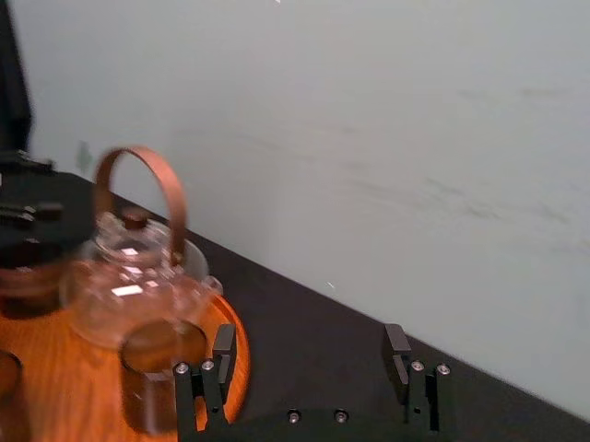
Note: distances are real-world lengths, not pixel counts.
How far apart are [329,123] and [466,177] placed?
0.570 feet

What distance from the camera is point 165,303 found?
34.0 centimetres

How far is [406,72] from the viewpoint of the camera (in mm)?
389

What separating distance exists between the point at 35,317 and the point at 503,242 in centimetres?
48.9

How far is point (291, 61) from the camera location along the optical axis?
46.3 cm

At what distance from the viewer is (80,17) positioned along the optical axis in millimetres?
697

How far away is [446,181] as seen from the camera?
1.281ft

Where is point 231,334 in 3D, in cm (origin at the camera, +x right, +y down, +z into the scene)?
(-3.0, 5.0, 16.8)

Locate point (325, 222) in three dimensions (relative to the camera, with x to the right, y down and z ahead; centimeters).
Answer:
(3.8, -0.6, 48.7)

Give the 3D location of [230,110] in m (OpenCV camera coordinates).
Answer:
(-0.098, -0.173, 0.537)

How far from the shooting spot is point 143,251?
1.134ft

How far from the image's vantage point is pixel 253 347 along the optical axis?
386 millimetres

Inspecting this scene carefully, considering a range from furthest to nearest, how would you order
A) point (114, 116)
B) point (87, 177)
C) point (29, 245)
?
point (87, 177), point (114, 116), point (29, 245)

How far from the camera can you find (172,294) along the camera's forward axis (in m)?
0.343

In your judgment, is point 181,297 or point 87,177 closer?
point 181,297

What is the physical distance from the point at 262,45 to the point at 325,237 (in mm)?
270

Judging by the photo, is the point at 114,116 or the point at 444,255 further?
the point at 114,116

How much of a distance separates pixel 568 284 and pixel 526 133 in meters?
0.152

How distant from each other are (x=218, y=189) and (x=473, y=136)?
37.7cm

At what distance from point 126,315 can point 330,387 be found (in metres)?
0.203

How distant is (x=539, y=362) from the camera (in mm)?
377

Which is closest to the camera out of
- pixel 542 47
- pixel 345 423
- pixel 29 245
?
pixel 345 423

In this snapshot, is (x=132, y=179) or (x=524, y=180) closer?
(x=524, y=180)
